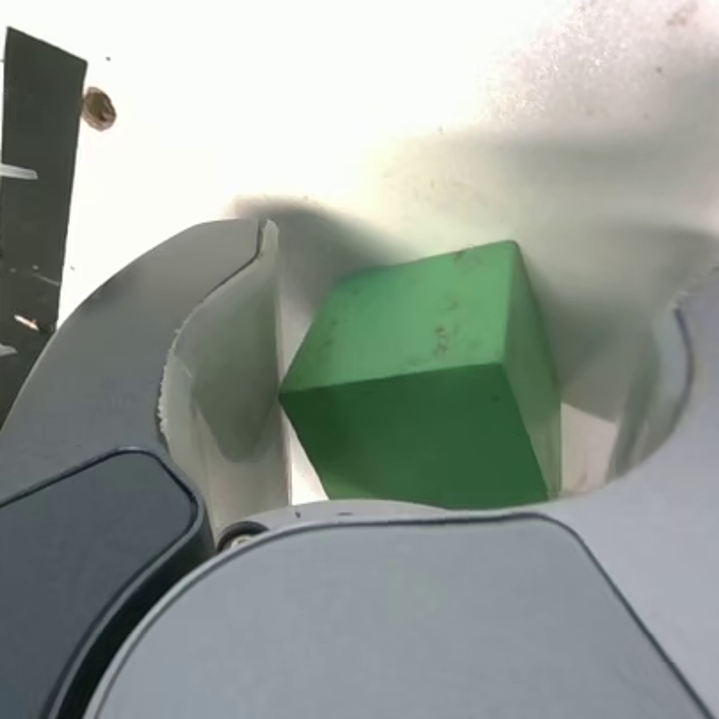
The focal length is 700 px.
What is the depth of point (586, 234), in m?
0.13
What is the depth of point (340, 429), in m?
0.12
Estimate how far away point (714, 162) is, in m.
0.12
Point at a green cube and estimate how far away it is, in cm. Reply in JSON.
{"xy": [422, 394], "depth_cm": 11.3}
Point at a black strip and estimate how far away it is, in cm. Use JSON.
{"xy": [43, 73], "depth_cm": 15.2}
